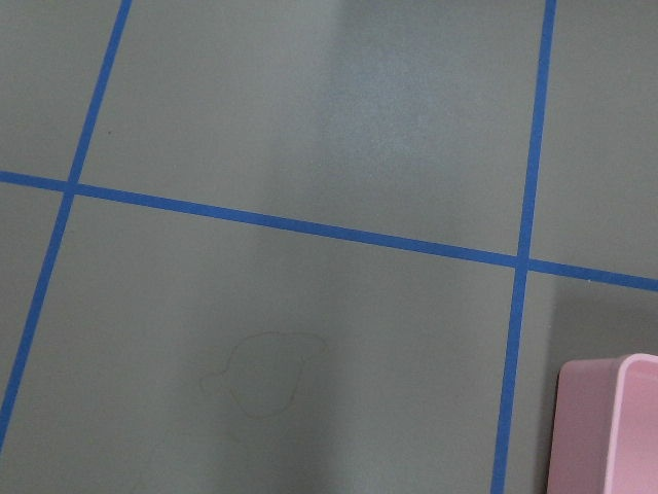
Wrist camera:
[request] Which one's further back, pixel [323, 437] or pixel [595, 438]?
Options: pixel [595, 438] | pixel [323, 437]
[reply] pixel [323, 437]
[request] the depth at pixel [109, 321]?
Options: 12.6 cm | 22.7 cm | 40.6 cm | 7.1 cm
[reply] 40.6 cm
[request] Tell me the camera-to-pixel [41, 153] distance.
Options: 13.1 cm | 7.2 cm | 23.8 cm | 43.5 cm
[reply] 43.5 cm
